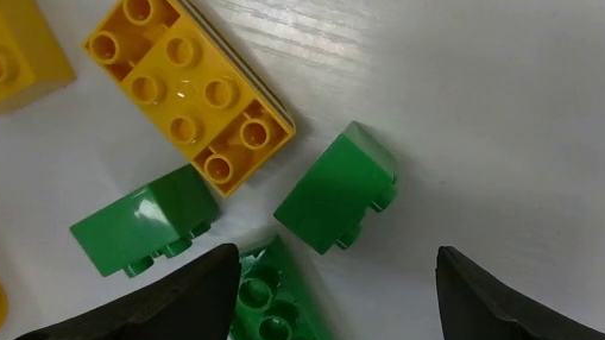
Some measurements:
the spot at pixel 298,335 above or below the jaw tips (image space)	below
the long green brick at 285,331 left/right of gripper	left
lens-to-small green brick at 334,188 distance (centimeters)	13
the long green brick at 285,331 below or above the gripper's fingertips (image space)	below
